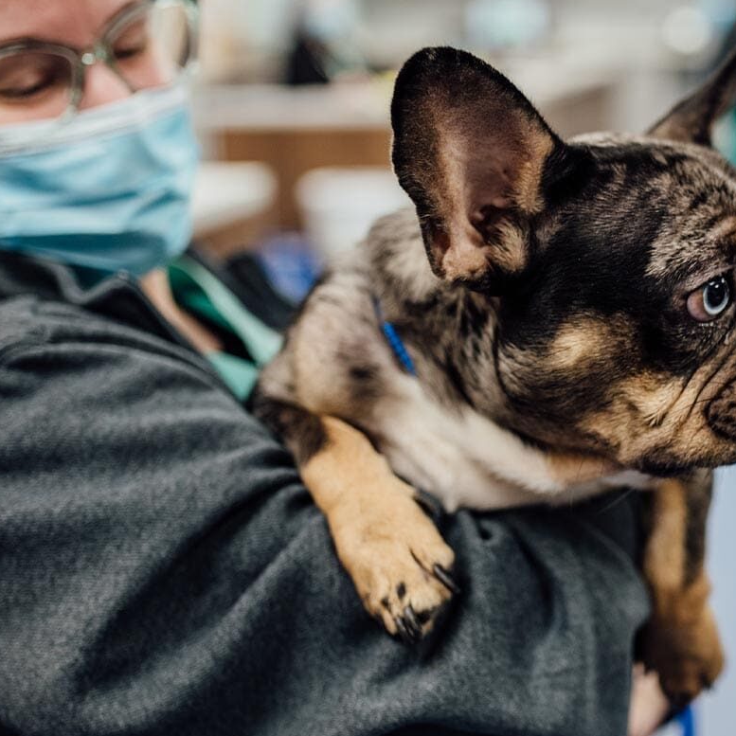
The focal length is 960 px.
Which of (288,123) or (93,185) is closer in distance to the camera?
(93,185)

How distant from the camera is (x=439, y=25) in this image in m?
11.0

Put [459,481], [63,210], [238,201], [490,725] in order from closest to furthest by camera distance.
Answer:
[490,725] < [459,481] < [63,210] < [238,201]

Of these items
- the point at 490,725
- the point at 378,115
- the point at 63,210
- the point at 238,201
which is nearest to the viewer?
the point at 490,725

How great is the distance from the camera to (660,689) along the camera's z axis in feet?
3.83

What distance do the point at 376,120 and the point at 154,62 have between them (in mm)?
4341

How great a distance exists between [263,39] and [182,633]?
11.4 metres

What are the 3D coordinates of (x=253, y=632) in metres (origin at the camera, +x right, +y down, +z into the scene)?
(-0.11, 0.24, 0.90)

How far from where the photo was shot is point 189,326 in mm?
1505

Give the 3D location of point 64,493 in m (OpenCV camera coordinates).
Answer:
(-0.29, 0.12, 0.93)

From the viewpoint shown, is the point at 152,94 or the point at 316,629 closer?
the point at 316,629

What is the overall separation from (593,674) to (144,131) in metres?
0.91

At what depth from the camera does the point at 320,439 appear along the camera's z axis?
1.09 m

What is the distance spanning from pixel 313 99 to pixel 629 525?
18.5ft

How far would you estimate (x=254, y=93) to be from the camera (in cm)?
690

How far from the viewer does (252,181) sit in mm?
3571

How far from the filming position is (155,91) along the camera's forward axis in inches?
53.9

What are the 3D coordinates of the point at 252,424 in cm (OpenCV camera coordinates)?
(-13, 6, 110)

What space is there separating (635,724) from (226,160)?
5.26 m

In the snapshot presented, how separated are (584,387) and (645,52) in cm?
1035

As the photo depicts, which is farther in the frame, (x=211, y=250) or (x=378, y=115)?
(x=378, y=115)

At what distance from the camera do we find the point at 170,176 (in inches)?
54.8

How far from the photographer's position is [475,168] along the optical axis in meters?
0.94
